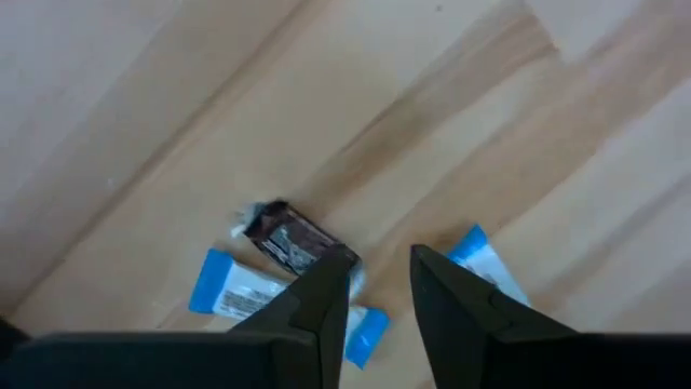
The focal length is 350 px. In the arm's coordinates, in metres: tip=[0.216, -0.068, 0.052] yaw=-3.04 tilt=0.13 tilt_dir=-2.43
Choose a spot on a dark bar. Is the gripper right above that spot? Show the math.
Dark bar: pixel (292, 240)
Spot straight below the gripper: (357, 204)
Offset right in the picture ≈ -0.031 m
Offset up in the picture ≈ -0.015 m
Picture right, in the arm's axes = (cos(yaw), sin(yaw)) = (cos(-3.04), sin(-3.04)) = (-0.995, -0.101)
Picture up, in the arm's axes = (-sin(yaw), cos(yaw)) = (0.101, -0.995)
Move = offset right × picture right + offset up × picture up = -0.031 × (-0.995, -0.101) + (-0.015) × (0.101, -0.995) = (0.029, 0.018) m
Goal = tip + move = (0.216, -0.068) + (0.029, 0.018) = (0.245, -0.050) m
Distance to move = √(0.029² + 0.018²) = 0.034 m
Lined up (within 0.02 m)? 0.034 ≥ 0.02, so no
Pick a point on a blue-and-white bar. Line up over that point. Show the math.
Blue-and-white bar: pixel (243, 294)
Spot straight below the gripper: (357, 204)
Offset right in the picture ≈ -0.055 m
Offset up in the picture ≈ -0.041 m
Picture right, in the arm's axes = (cos(yaw), sin(yaw)) = (cos(-3.04), sin(-3.04)) = (-0.995, -0.101)
Picture up, in the arm's axes = (-sin(yaw), cos(yaw)) = (0.101, -0.995)
Move = offset right × picture right + offset up × picture up = -0.055 × (-0.995, -0.101) + (-0.041) × (0.101, -0.995) = (0.051, 0.046) m
Goal = tip + move = (0.216, -0.068) + (0.051, 0.046) = (0.267, -0.022) m
Distance to move = √(0.051² + 0.046²) = 0.069 m
Lined up before the move (within 0.02 m)? 0.069 ≥ 0.02, so no
